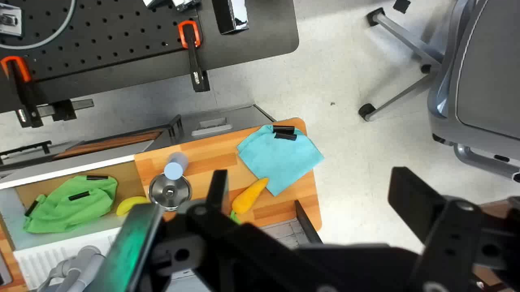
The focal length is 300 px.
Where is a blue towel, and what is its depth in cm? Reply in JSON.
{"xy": [278, 159], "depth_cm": 68.9}
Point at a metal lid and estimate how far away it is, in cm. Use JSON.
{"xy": [170, 192], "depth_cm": 69.0}
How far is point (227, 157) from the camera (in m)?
0.69
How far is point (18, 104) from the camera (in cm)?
61.6
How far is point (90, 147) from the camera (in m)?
0.92
